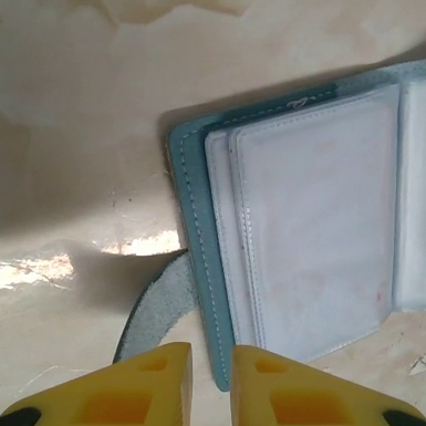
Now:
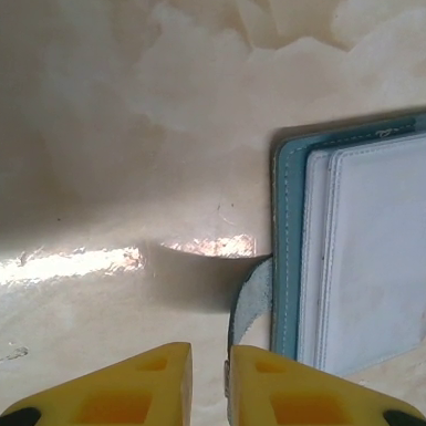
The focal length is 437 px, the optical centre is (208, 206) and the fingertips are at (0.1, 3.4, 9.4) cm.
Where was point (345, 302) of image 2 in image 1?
[280, 291]
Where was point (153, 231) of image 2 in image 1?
[41, 237]
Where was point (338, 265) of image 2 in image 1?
[261, 253]
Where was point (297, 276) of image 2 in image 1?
[219, 268]
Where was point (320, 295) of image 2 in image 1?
[248, 287]
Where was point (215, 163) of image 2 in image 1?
[98, 157]
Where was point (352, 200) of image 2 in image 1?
[265, 182]
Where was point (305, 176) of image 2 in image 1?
[206, 161]
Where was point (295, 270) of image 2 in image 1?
[216, 263]
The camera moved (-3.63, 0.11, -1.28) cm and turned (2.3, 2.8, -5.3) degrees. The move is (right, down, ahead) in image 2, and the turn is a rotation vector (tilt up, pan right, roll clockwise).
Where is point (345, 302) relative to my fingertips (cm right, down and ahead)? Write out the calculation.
Match in image 1: (280, 291)
Lens distortion: small
With the camera's turn undone = (280, 291) rotated by (-2.3, -2.8, 5.3) degrees = (250, 314)
Shift in x = 250 - 345 = -95 px
Pixels from centre = 250 - 208 = 42 px
Depth = (focal length * move right - pixels from centre * move ahead) / shift = (437 * (-3.63) - 42 * (-1.28)) / (-95) = (-1586.31 - (-53.76)) / (-95) = -1532.55 / (-95) = 16.1 cm
Right of the camera = (x - centre x) * depth / focal length = (345 - 208) * 16.1 / 437 = 5.0 cm
Down from the camera = (y - centre y) * depth / focal length = (302 - 206) * 16.1 / 437 = 3.5 cm
From the fingertips = (right, down, depth) - fingertips = (5.0, 3.5, 16.1) - (0.1, 3.4, 9.4) = (4.9, 0.1, 6.7) cm
Between the fingers? no
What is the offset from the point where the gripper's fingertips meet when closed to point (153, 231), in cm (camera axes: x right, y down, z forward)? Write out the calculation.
Match in image 1: (41, 237)
Lens distortion: small
With the camera's turn undone = (41, 237) rotated by (-2.3, -2.8, 5.3) degrees = (12, 239)
Shift in x = 12 - 153 = -141 px
Pixels from centre = 12 - 208 = -196 px
Depth = (focal length * move right - pixels from centre * move ahead) / shift = (437 * (-3.63) - (-196) * (-1.28)) / (-141) = (-1586.31 - 250.88) / (-141) = -1837.19 / (-141) = 13.0 cm
Right of the camera = (x - centre x) * depth / focal length = (153 - 208) * 13.0 / 437 = -1.6 cm
Down from the camera = (y - centre y) * depth / focal length = (231 - 206) * 13.0 / 437 = 0.7 cm
From the fingertips = (right, down, depth) - fingertips = (-1.6, 0.7, 13.0) - (0.1, 3.4, 9.4) = (-1.7, -2.7, 3.6) cm
Between the fingers? no
